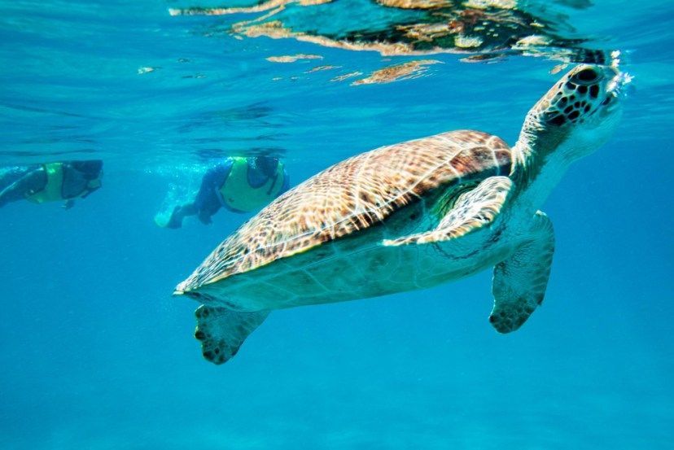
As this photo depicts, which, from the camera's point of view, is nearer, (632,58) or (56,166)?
(632,58)

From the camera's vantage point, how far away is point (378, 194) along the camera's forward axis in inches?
155

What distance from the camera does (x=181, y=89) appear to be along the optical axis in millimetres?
12242

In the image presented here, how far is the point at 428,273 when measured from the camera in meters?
4.31

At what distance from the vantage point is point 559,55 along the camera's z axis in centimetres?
1111

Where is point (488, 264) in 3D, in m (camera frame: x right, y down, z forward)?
(1.46, 0.38, 4.76)

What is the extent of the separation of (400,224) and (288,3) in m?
5.33

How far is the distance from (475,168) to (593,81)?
3.39ft

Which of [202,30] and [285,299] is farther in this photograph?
[202,30]

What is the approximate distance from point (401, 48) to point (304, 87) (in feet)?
11.3

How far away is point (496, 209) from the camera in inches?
125

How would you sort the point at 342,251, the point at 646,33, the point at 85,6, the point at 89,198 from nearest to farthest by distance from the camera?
1. the point at 342,251
2. the point at 85,6
3. the point at 646,33
4. the point at 89,198

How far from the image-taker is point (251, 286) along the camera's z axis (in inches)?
172

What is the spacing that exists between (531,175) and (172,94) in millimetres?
10688

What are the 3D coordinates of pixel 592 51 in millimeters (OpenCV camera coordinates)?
(5539, -3763, 10766)

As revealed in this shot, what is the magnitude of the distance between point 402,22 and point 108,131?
1149 centimetres

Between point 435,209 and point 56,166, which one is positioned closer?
point 435,209

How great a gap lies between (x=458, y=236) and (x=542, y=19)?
7.42 m

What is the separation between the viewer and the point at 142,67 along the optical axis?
10.4 meters

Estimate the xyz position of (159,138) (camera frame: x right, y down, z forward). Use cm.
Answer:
(-656, -320, 1839)

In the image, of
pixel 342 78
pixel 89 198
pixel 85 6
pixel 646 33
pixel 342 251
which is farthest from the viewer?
pixel 89 198

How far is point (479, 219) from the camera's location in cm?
311

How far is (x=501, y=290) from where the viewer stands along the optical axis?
5301 mm
